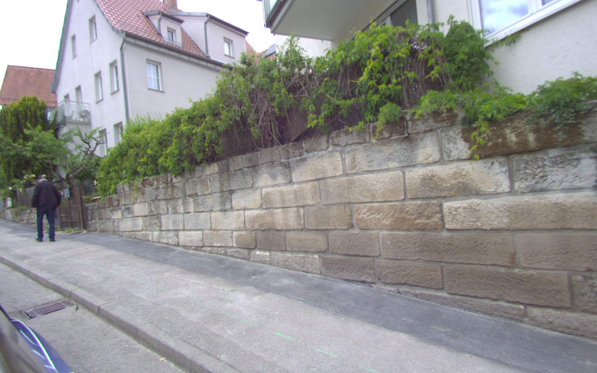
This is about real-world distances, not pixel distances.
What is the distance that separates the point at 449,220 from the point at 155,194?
609 centimetres

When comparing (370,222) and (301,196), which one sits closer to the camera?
(370,222)

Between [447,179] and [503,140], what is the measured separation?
1.90ft

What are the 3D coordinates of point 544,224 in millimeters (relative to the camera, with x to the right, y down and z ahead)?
(2014, 305, 2662)

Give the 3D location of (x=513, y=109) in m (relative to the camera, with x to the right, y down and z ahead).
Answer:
(1.82, -0.63, 2.75)

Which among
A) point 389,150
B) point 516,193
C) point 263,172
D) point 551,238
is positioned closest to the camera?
point 551,238

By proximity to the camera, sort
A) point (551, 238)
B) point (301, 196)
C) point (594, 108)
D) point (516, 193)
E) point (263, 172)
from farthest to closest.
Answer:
point (263, 172) > point (301, 196) > point (516, 193) > point (551, 238) > point (594, 108)

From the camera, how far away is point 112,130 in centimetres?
1510

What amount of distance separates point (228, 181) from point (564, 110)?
4.48 meters

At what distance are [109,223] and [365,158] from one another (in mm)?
7782

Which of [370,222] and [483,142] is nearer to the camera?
[483,142]

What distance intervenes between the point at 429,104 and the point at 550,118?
1192 millimetres

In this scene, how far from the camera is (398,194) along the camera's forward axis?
351 centimetres

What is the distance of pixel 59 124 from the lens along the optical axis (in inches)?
633

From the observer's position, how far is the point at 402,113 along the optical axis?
348 cm

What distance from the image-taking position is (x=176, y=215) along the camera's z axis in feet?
21.7

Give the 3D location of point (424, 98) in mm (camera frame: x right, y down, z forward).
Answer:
(1320, -904, 3405)

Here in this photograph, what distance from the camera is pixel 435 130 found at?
3218 mm

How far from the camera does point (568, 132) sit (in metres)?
2.52

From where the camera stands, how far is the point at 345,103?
398cm

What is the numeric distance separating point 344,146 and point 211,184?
291 centimetres

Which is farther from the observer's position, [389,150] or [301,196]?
[301,196]

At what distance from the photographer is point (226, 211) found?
565 centimetres
